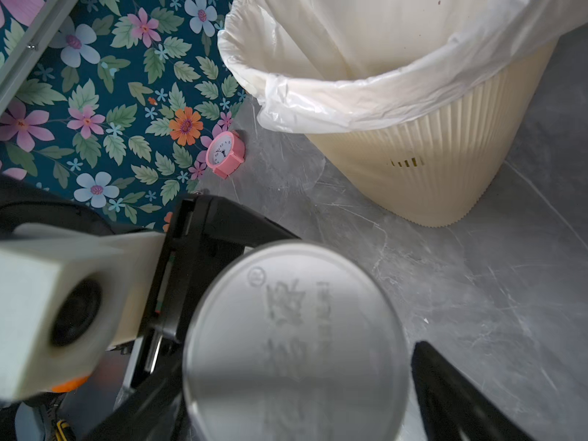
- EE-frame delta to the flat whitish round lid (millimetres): left: 2, then up: 23, then back: 13
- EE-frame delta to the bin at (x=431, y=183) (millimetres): right: 120, then up: 11, then forward: 154
